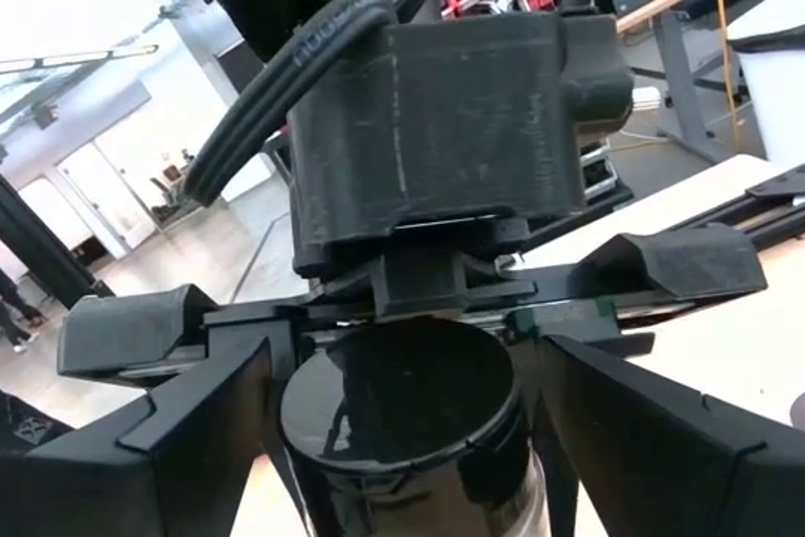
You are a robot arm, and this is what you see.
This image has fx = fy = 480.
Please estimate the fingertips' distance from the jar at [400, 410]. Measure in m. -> 0.023
